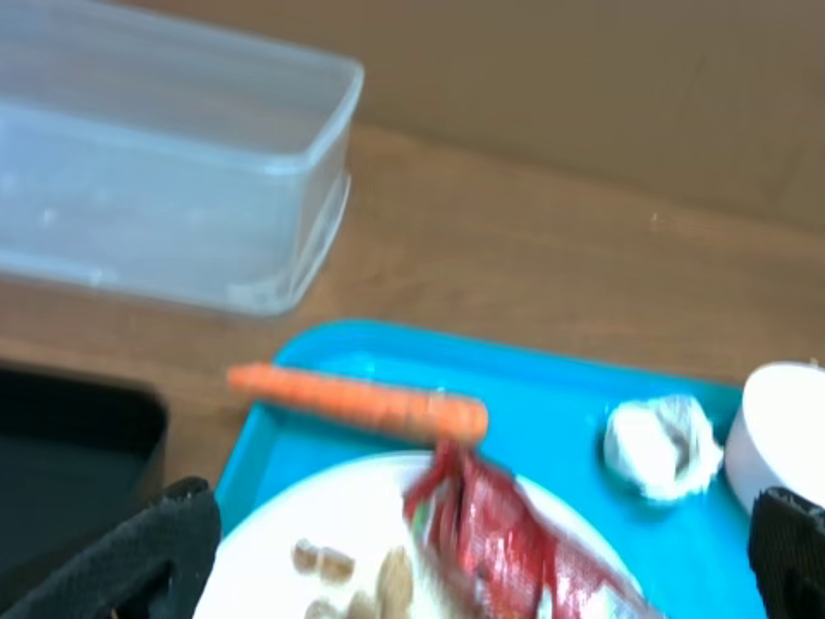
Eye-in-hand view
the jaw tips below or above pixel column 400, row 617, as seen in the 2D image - Above
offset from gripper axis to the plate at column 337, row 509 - 6.4 cm to the left; 11.2 cm down
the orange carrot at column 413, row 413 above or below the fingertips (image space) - Above
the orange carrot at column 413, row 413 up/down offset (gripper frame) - 9.1 cm down
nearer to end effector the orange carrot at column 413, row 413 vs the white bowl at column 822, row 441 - The orange carrot
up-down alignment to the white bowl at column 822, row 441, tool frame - 13.6 cm down
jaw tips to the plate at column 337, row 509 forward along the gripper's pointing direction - 10.8 cm
